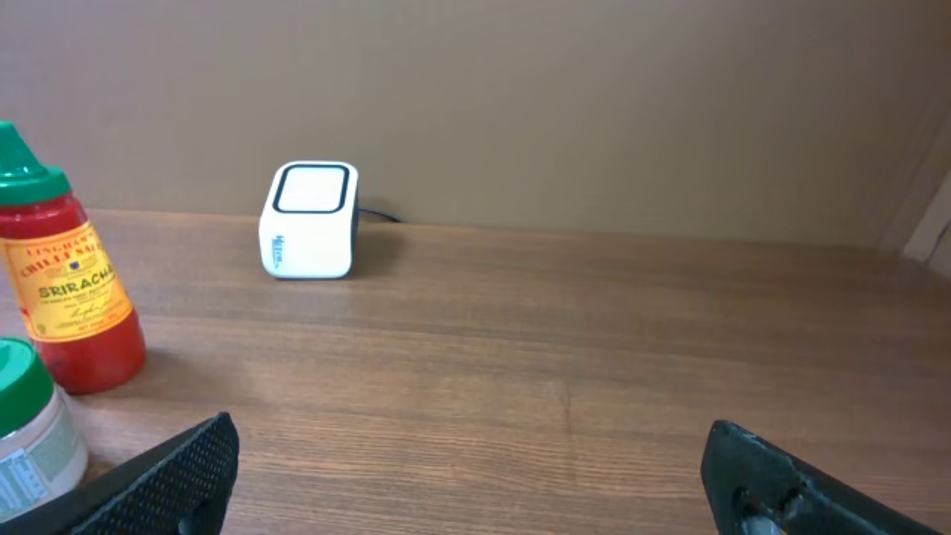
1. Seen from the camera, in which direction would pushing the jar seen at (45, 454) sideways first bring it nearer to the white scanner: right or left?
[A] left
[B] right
[B]
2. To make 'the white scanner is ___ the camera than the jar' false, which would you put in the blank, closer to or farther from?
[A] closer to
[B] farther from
[A]
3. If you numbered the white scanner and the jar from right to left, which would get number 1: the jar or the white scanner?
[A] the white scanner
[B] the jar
[A]
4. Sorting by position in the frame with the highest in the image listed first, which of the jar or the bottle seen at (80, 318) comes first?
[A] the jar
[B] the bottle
[B]
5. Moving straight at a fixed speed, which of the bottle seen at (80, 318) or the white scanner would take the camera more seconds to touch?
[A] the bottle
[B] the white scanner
[B]
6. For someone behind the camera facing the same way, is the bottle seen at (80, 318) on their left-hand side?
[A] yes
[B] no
[A]
